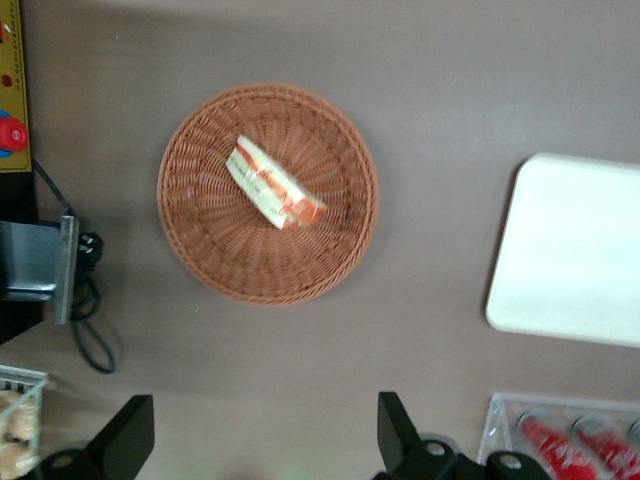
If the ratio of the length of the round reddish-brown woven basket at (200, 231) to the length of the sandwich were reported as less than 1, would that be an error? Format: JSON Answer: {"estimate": "yes"}
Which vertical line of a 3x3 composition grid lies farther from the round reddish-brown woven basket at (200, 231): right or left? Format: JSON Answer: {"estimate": "right"}
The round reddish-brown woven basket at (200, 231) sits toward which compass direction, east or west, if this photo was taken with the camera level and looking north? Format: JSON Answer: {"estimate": "west"}
